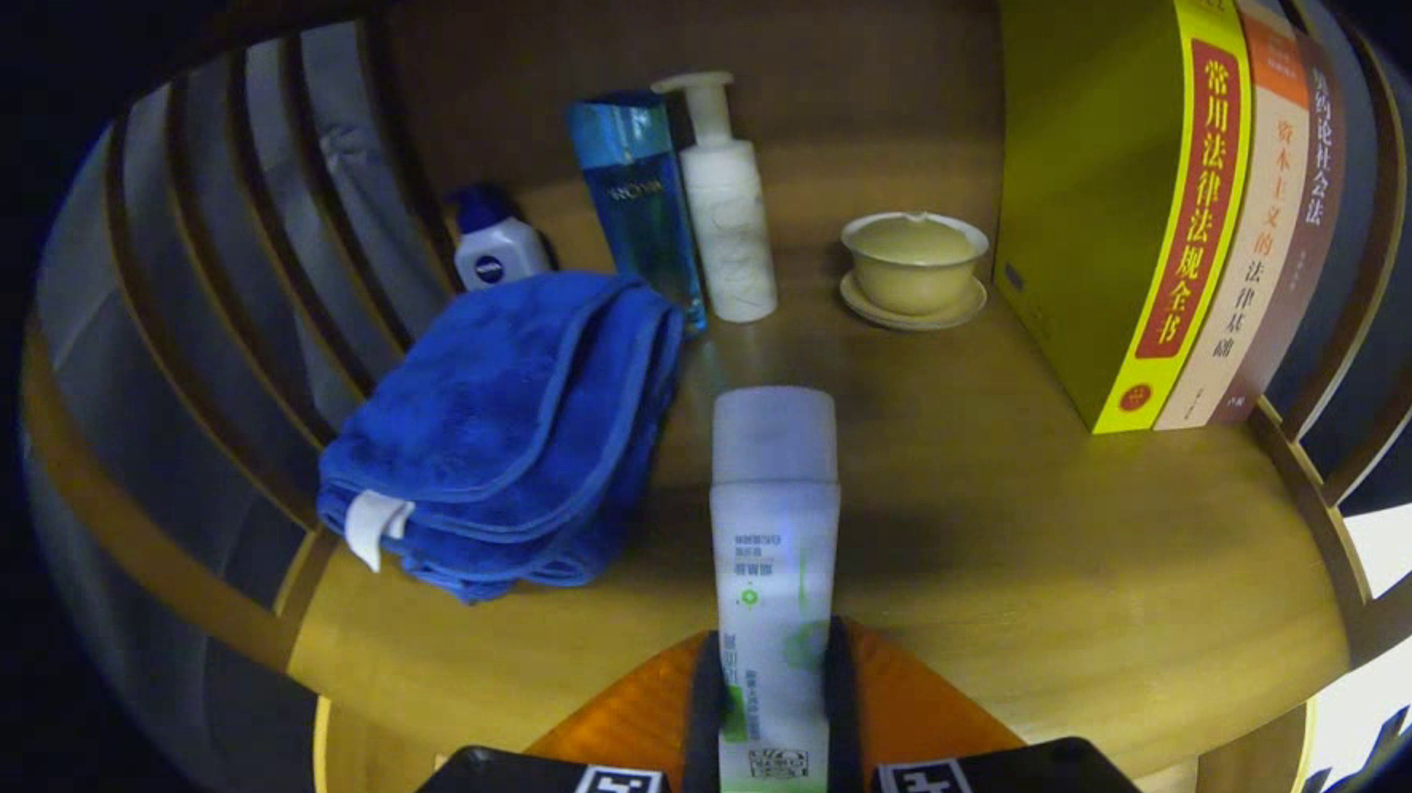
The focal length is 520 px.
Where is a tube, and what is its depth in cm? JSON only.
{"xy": [773, 535], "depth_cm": 11.9}
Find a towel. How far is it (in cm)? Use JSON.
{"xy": [507, 422], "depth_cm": 21.1}
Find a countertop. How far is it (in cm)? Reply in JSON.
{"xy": [1015, 550], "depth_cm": 25.4}
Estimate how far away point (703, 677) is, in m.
0.112
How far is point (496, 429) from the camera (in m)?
0.208
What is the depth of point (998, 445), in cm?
31.0
